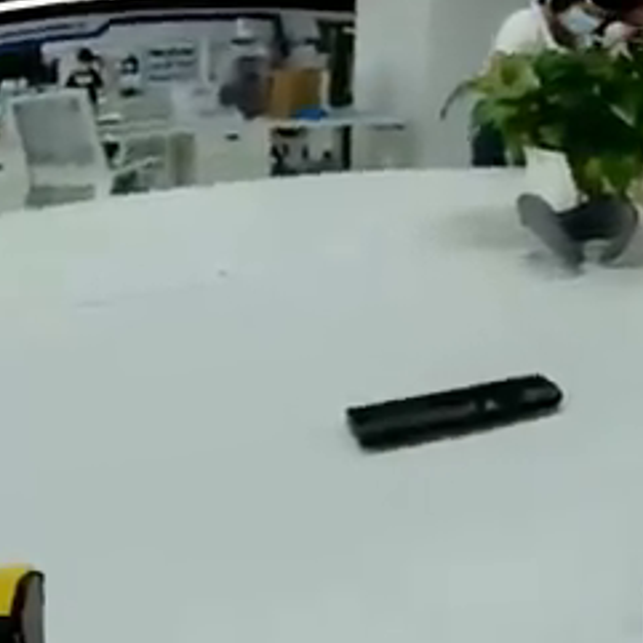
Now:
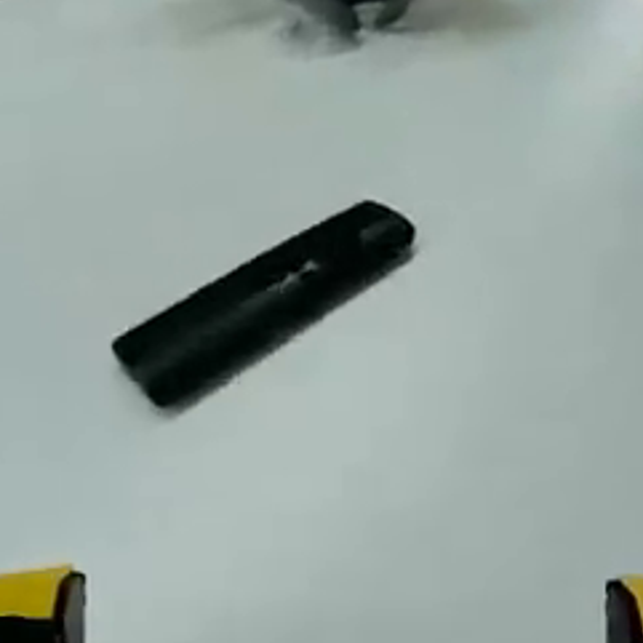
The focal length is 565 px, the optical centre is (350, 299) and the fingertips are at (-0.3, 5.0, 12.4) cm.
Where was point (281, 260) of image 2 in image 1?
[463, 395]
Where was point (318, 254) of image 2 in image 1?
[495, 398]
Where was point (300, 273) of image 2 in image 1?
[479, 405]
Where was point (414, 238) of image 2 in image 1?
[560, 402]
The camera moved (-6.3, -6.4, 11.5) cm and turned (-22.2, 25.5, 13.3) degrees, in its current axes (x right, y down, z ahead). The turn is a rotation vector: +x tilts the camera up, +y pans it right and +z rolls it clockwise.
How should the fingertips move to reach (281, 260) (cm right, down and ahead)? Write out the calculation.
Match in image 1: (463, 395)
Lens distortion: small
With the camera's turn undone = (463, 395) rotated by (22.2, -25.5, -13.3) degrees = (199, 172)
Disparity in y = 172 − 260 = -88 px
Pixels from centre = 172 − 299 = -127 px
Depth = (focal length × move down − pixels from centre × move ahead) ÷ disparity = (565 × (-6.4) − (-127) × 11.5) ÷ (-88) = (-3616 − (-1460.5)) ÷ (-88) = -2155.5 ÷ (-88) = 24.5 cm
Right of the camera = (x − centre x) × depth ÷ focal length = (281 − 350) × 24.5 ÷ 565 = -3.0 cm
Down from the camera = (y − centre y) × depth ÷ focal length = (260 − 299) × 24.5 ÷ 565 = -1.7 cm
From the fingertips = (right, down, depth) − fingertips = (-3.0, -1.7, 24.5) − (-0.3, 5.0, 12.4) = (-2.7, -6.7, 12.1) cm
Between the fingers? no
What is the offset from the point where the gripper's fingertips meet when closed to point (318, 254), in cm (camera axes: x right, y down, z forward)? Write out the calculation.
Match in image 1: (495, 398)
Lens distortion: too large to triangulate
Estimated depth ≈ 25.7 cm
Right of the camera = (x − centre x) × depth ÷ focal length = (318 − 350) × 25.7 ÷ 565 = -1.5 cm
Down from the camera = (y − centre y) × depth ÷ focal length = (254 − 299) × 25.7 ÷ 565 = -2.0 cm
From the fingertips = (right, down, depth) − fingertips = (-1.5, -2.0, 25.7) − (-0.3, 5.0, 12.4) = (-1.2, -7.0, 13.3) cm
Between the fingers? no
